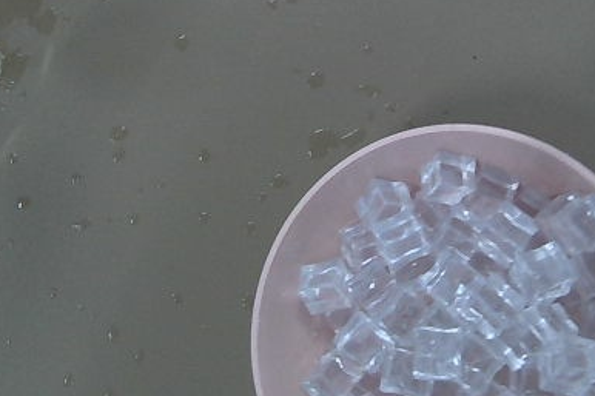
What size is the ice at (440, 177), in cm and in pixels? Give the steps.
Physical span: about 2.8 cm
Edges: (421, 177), (475, 177)
Apparent span = 475 - 421 = 54 px
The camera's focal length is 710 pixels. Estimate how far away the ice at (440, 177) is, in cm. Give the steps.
Depth = focal length * physical span / apparent span = 710 * 2.8 / 54 = 36.8 cm
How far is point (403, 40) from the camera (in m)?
0.465
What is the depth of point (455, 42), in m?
0.451
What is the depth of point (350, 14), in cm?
48.4
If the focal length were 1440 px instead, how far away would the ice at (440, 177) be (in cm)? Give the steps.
Depth = focal length * physical span / apparent span = 1440 * 2.8 / 54 = 74.7 cm
